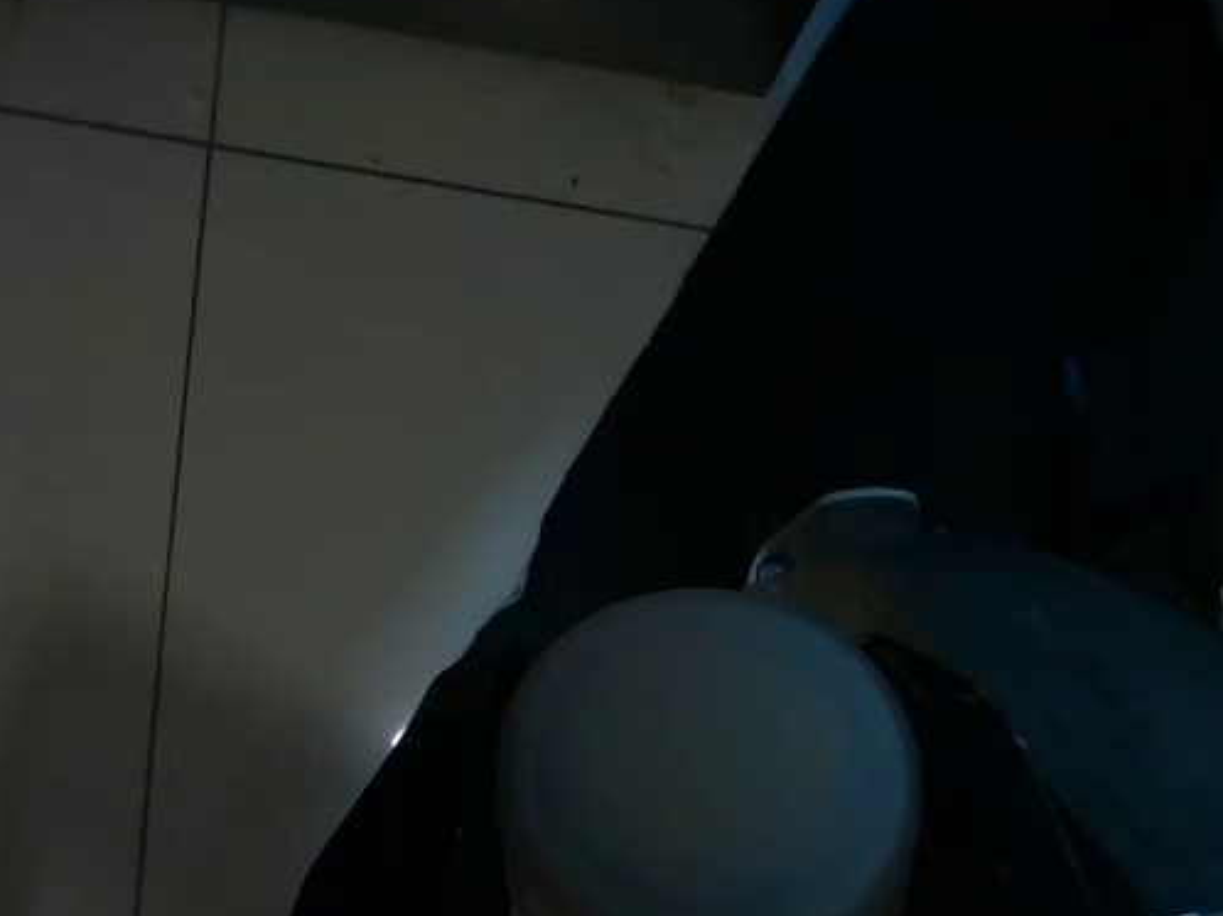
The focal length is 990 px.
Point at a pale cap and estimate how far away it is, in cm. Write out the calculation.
Pixel: (706, 801)
Opposite edges: (502, 811), (917, 811)
Span in the image = 917 - 502 = 415 px
True span ≈ 3.4 cm
Distance = focal length · true span / span in the image = 990 · 3.4 / 415 = 8.1 cm
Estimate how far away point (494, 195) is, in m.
0.59
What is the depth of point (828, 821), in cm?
7.7
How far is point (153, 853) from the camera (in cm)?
71.4
